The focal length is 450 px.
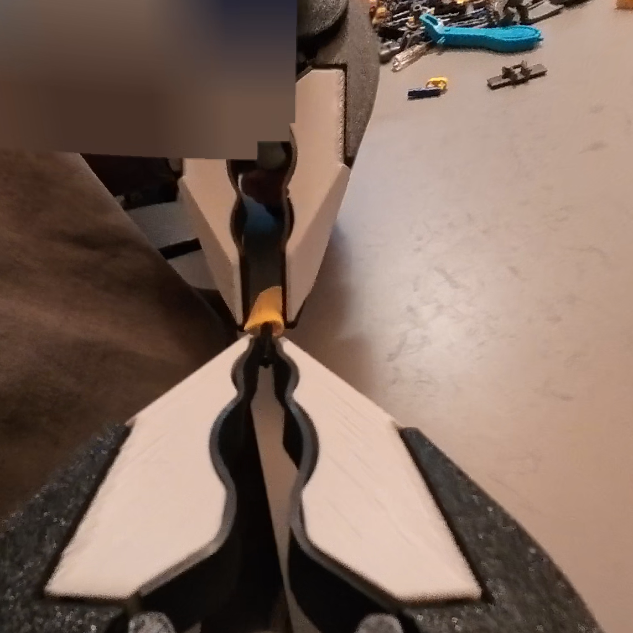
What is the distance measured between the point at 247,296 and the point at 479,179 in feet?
0.610

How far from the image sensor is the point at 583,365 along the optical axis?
194 millimetres

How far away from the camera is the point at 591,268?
23.1 centimetres

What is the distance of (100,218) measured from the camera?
0.629 feet

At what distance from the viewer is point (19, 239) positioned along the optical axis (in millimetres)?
159

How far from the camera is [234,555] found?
0.220ft

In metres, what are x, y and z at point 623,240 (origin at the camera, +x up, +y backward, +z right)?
(0.033, -0.240, 0.145)

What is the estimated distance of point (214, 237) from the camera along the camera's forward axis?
17.6 centimetres

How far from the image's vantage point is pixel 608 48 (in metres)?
0.377

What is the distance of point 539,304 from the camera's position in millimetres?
221

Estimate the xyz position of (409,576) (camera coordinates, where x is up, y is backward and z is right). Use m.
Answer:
(-0.039, -0.062, 0.013)

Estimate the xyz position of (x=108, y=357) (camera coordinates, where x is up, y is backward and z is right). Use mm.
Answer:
(-16, -158, -78)

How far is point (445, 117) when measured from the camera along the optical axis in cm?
35.3
